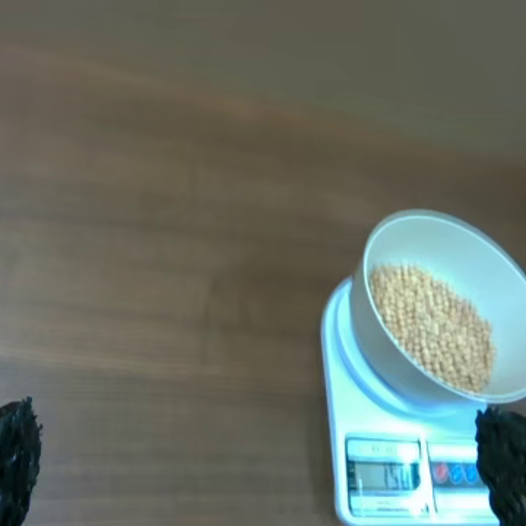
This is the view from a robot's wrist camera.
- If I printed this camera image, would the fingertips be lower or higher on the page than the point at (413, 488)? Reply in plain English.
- In the camera image, the fingertips appear higher than the point at (413, 488).
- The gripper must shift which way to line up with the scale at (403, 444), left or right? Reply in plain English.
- Relative to the end effector, the scale at (403, 444) falls on the right.
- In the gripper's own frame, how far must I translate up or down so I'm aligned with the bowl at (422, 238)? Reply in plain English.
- The TCP, moving up or down in the tool frame to center on the bowl at (422, 238), needs to go 9.4 cm down.
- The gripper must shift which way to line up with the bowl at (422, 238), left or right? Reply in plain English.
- Relative to the end effector, the bowl at (422, 238) falls on the right.
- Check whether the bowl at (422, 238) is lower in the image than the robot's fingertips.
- No.
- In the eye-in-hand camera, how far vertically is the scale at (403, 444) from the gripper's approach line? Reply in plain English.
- To bring the jaws onto the scale at (403, 444) vertically in the wrist view, the gripper should travel 22.0 cm down.
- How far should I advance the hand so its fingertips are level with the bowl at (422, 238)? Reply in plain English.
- Measured along the approach axis, the fingertips are short of the bowl at (422, 238) by 32.2 cm.
